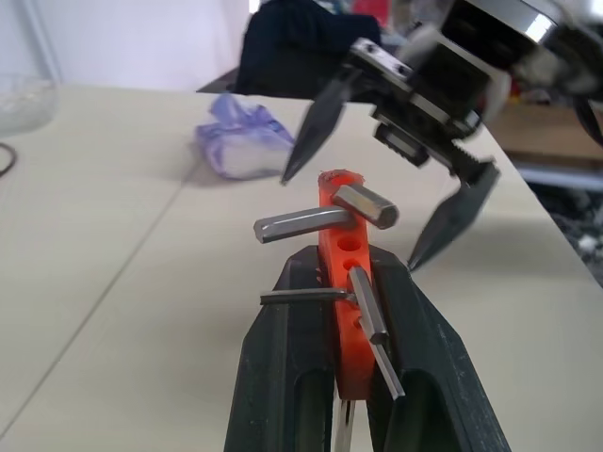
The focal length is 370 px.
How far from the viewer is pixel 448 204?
0.566ft

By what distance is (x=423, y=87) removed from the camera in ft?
0.588

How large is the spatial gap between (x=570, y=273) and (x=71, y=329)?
389mm

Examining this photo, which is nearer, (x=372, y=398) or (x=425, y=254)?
(x=372, y=398)

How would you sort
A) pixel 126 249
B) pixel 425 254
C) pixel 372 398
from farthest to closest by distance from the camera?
pixel 126 249 > pixel 425 254 > pixel 372 398

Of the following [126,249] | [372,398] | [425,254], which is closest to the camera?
[372,398]

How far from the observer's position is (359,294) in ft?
0.223

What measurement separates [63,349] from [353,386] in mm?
244

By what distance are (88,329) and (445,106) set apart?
26.1cm

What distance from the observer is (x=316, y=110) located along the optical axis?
0.184 m

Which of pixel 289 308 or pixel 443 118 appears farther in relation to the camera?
pixel 443 118

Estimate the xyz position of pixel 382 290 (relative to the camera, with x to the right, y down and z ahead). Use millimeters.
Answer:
(16, 12, 73)

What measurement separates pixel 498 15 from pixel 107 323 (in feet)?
0.939

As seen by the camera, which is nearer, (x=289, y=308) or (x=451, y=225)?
(x=289, y=308)

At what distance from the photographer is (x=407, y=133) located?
7.80 inches

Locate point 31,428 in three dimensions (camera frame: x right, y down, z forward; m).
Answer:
(-0.148, 0.111, 0.202)

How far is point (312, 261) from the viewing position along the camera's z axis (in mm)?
85

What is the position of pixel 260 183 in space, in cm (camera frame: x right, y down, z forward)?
(-4.4, -4.8, 40.5)

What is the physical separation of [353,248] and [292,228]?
0.014 meters

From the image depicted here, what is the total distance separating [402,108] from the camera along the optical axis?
0.623 feet

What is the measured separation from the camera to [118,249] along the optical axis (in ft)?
1.039

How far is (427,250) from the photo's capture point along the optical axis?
0.165 m

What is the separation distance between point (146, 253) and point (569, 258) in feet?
1.204
